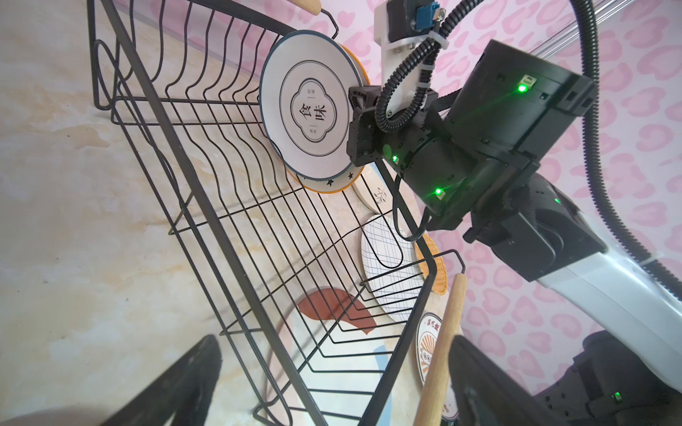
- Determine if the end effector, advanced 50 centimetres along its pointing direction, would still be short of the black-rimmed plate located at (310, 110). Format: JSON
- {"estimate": false}
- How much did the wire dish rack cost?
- The photo doesn't show its price.
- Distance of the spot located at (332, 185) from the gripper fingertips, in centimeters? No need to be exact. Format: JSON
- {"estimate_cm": 32}
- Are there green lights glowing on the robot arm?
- Yes, several small green lights are lit on the arm.
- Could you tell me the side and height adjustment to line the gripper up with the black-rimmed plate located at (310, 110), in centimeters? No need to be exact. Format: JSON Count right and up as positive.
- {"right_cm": -3, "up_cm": 5}
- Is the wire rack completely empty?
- No, there are plates standing in it.
